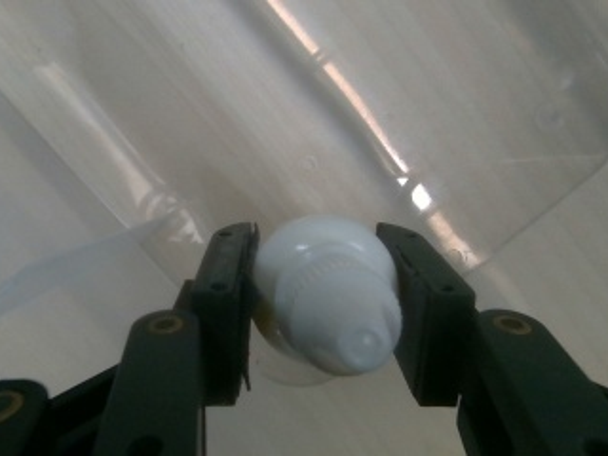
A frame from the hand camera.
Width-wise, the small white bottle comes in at 2.8 centimetres.
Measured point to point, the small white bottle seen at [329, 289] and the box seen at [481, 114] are 12.0 centimetres apart.
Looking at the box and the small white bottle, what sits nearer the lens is the small white bottle.
